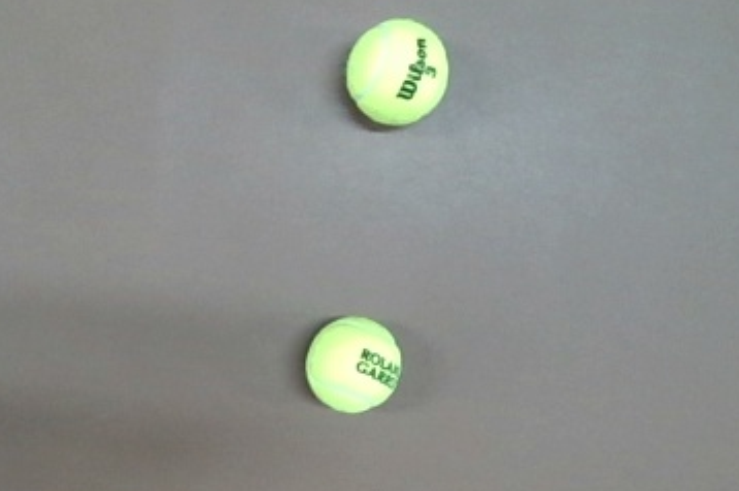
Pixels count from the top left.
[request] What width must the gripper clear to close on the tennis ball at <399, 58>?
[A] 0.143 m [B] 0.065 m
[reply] [B] 0.065 m
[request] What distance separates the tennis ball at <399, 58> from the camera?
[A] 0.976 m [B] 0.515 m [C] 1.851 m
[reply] [B] 0.515 m
